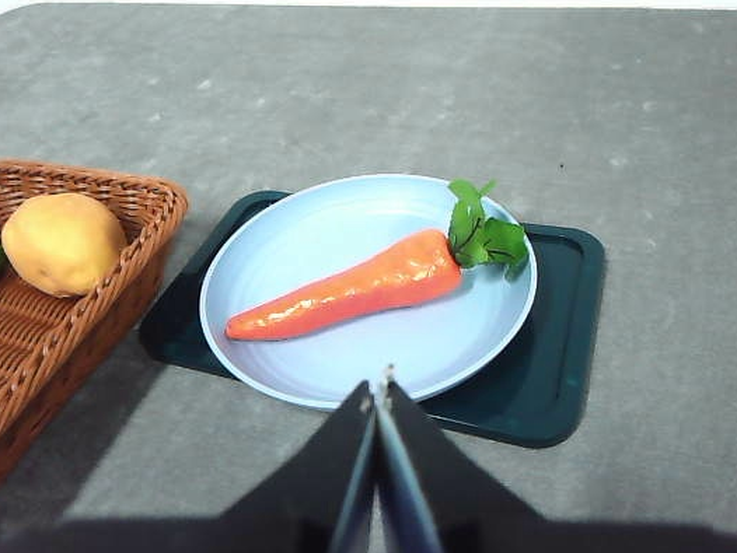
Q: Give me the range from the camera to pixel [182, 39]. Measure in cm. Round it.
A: 73 centimetres
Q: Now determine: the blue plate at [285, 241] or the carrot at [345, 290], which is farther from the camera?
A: the blue plate
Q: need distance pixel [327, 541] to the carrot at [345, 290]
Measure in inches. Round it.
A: 11 inches
